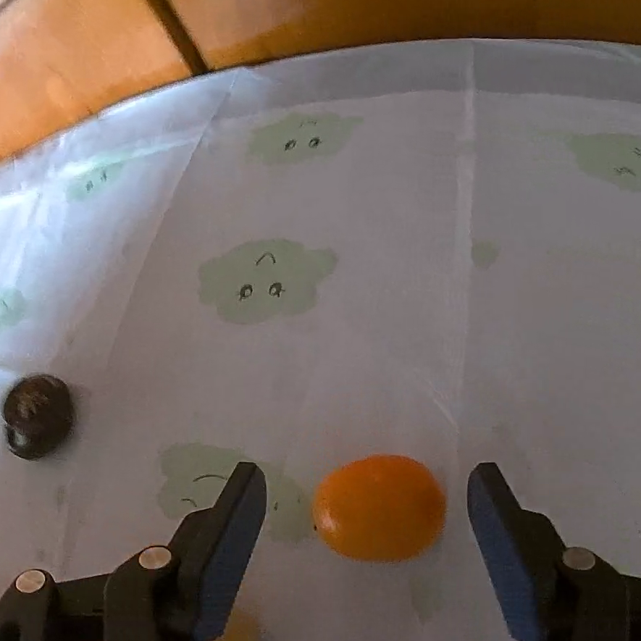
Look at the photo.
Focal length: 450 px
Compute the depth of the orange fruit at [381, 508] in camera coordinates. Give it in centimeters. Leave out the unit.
11.9
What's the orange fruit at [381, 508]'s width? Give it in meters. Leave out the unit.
0.040
